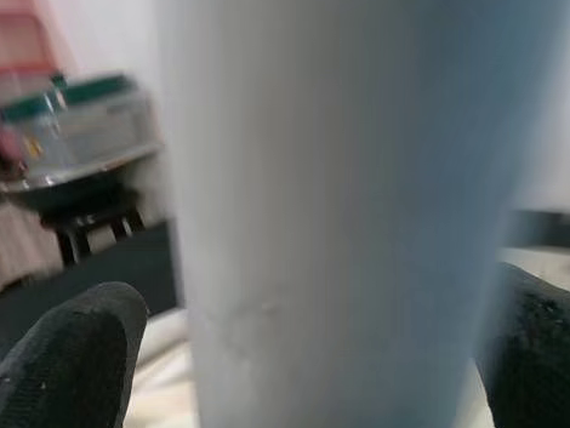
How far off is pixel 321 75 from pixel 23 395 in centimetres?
5.4

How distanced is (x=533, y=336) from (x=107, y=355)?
0.066m

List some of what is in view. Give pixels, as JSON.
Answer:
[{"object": "leg", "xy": [347, 255]}]

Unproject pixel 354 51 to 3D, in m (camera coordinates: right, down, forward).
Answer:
(0.007, -0.017, 0.054)

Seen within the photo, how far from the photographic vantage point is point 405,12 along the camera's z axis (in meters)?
0.056

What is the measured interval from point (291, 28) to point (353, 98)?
11 millimetres

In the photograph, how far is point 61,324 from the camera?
75 mm

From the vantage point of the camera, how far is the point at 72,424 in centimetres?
6.5

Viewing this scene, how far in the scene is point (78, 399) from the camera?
6.8 centimetres

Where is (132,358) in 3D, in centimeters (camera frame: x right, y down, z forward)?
(-2.8, 2.7, 9.0)

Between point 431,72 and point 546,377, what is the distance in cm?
4.8

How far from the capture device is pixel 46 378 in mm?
65

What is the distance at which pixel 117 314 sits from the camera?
8.5 cm

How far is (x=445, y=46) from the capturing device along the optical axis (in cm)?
6.0

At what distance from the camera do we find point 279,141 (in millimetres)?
58
